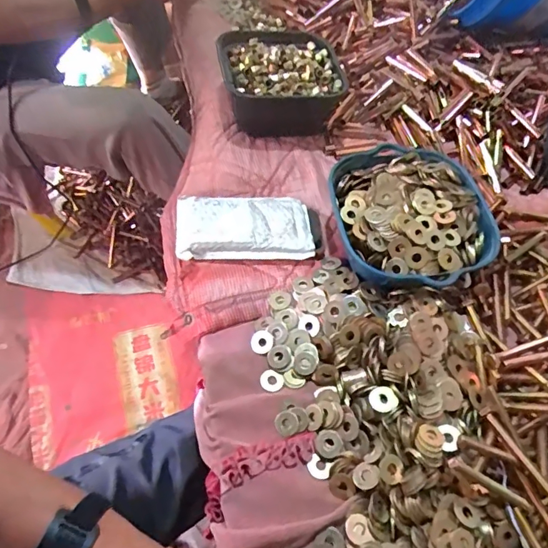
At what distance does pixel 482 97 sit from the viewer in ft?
2.285

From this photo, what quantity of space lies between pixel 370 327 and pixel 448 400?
0.105 m

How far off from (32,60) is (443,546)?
2.784 feet

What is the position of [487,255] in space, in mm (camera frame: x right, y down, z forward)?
(238, -20, 533)

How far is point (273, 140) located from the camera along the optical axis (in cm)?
68.6

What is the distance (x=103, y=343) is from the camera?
0.993 metres

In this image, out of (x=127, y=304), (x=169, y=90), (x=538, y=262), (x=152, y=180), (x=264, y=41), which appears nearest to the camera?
(x=538, y=262)

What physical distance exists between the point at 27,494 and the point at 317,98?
1.811 ft

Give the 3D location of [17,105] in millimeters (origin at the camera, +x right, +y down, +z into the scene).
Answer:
(-432, -282, 796)

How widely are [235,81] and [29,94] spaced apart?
37.3 cm

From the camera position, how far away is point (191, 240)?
556 mm

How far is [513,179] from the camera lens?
27.29 inches

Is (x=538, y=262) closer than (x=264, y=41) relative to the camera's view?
Yes

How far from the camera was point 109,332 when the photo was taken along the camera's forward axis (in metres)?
1.012

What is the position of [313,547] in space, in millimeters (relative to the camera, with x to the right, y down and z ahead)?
(35, 243, 423)

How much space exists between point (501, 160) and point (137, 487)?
657mm

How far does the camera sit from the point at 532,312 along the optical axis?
1.874 ft

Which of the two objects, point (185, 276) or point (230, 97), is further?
point (230, 97)

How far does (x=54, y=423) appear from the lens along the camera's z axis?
2.976ft

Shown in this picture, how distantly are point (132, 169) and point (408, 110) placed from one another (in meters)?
0.465

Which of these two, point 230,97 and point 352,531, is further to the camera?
point 230,97

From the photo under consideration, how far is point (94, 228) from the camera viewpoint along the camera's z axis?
111.2 centimetres

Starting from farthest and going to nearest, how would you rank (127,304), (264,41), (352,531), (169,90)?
(169,90) → (127,304) → (264,41) → (352,531)
